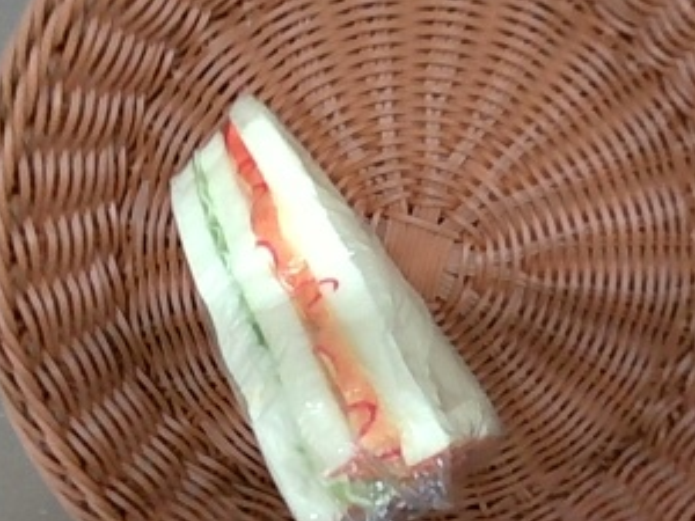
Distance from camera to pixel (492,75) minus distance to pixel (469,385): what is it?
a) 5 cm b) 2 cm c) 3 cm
a) 5 cm

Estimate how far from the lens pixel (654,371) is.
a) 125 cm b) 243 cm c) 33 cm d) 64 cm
c) 33 cm

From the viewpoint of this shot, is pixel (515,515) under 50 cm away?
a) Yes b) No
a) Yes

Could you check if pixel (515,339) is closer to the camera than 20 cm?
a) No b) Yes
a) No

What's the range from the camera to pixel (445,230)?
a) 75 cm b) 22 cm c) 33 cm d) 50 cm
c) 33 cm

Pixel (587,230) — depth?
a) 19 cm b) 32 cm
b) 32 cm

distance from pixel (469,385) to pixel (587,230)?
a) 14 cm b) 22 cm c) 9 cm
c) 9 cm

